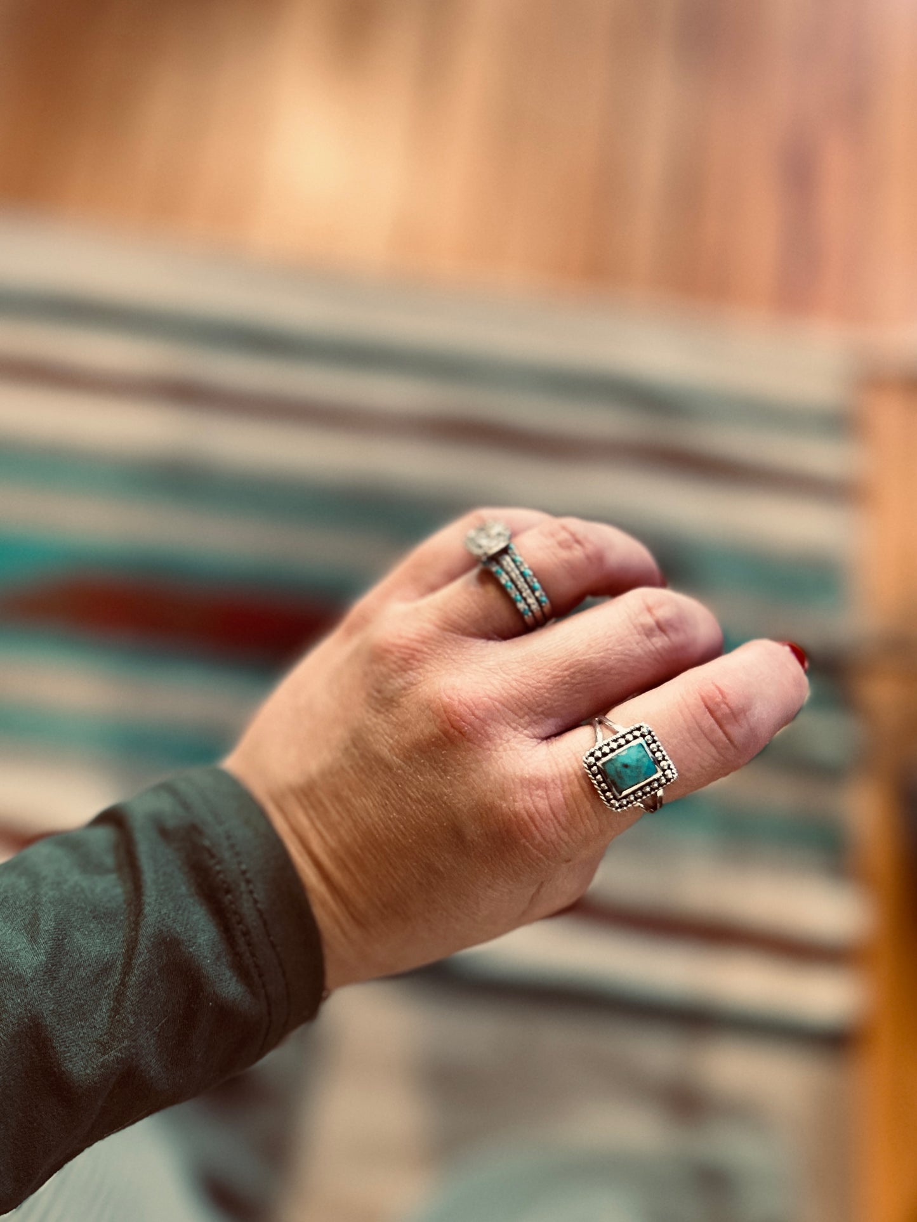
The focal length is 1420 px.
(1) How far off is the spot at (x=677, y=730) from the jacket cuff at (x=262, y=894)?
Solution: 8.5 centimetres
(2) Camera distance of the jacket cuff?
Solution: 27.1 centimetres
(3) i need the depth for the spot at (x=677, y=730)
Solution: 25.7 centimetres
(4) Estimate how far from the lens the silver ring with turquoise row at (x=510, y=571) is.
Solution: 27.8 centimetres
